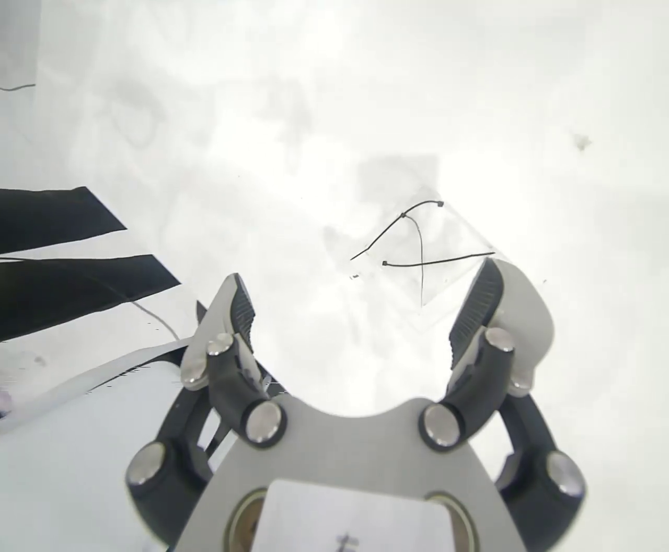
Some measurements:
> Let me know the depth of the spot at (181,439).
[A] 0.176 m
[B] 0.067 m
[C] 0.109 m
B
> The spot at (106,477) or the spot at (620,186), which one's closer?
[A] the spot at (620,186)
[B] the spot at (106,477)
A
> Give the depth of the spot at (295,369) relative to the camera.
[A] 0.309 m
[B] 0.163 m
[C] 0.585 m
[D] 0.086 m
A
> How much distance lies between the spot at (181,439) and the spot at (310,88), point to point?
[A] 0.381 m
[B] 0.108 m
[C] 0.164 m
[D] 0.250 m
D
> What depth would a depth sensor at the camera report for the spot at (310,88)?
[A] 0.210 m
[B] 0.116 m
[C] 0.036 m
[D] 0.065 m
A
> Need depth of the spot at (307,240) from the camera.
[A] 1.646 m
[B] 0.471 m
[C] 0.252 m
[D] 0.881 m
C
> What distance is there between the spot at (213,402) and the spot at (106,477)?
[A] 0.175 m
[B] 0.340 m
B
